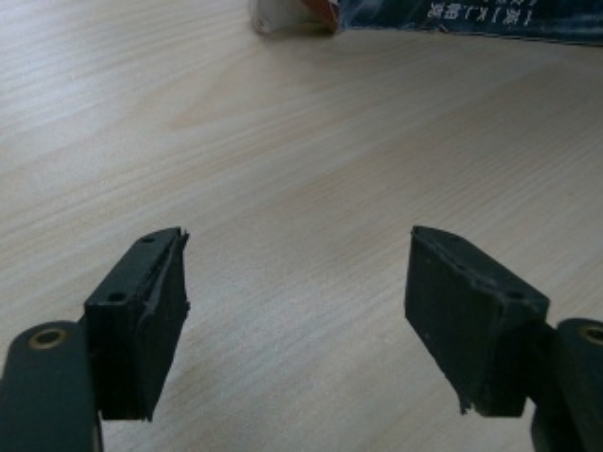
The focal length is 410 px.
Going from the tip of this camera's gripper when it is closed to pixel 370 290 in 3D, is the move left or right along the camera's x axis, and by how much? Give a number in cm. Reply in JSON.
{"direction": "right", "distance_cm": 2.3}

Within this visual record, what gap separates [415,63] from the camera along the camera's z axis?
0.211 metres

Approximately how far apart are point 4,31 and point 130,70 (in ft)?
0.233

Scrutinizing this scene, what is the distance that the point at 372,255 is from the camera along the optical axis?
0.478ft

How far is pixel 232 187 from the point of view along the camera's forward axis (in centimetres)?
15.4

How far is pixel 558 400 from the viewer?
64 millimetres

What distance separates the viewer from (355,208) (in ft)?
0.512

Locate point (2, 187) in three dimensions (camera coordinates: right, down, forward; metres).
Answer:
(-0.110, -0.014, 0.141)

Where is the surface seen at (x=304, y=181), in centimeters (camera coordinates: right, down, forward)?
(0.1, -1.7, 16.0)

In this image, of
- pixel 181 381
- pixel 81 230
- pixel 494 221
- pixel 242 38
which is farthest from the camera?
pixel 242 38

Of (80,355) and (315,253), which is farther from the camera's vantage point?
(315,253)

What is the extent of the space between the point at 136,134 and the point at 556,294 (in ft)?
0.547

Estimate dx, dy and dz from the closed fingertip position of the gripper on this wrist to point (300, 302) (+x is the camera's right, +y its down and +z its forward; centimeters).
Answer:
(0.0, 1.7, 1.9)

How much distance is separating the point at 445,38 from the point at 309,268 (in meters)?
0.162

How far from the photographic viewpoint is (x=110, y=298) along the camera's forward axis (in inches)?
2.62

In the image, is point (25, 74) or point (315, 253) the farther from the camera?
point (25, 74)

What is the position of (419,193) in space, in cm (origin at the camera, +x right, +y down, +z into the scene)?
(4.6, -1.3, 16.4)

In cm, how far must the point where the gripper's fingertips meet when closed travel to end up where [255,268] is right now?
2.8

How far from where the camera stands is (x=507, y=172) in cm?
17.6

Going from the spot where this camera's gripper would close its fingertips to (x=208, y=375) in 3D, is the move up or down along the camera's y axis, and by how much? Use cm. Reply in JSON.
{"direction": "down", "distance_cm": 3.6}

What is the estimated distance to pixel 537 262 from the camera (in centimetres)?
15.3

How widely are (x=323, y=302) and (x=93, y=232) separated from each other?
0.082 meters

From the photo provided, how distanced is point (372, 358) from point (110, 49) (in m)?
0.180

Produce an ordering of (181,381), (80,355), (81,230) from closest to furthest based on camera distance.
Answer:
1. (80,355)
2. (181,381)
3. (81,230)

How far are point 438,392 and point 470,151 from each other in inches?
4.08

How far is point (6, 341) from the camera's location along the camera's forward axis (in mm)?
113

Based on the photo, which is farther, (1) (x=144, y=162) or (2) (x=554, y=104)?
(2) (x=554, y=104)
